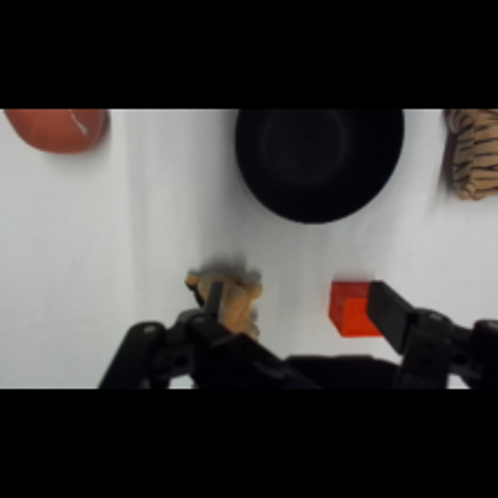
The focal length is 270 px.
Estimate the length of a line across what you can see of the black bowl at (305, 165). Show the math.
Actual size ~ 16.8 cm
Edges: (241, 166), (394, 166)
Size in pixels = 394 - 241 = 153 px
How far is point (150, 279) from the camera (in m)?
0.38
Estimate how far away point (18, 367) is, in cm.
41.5
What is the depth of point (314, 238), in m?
0.37
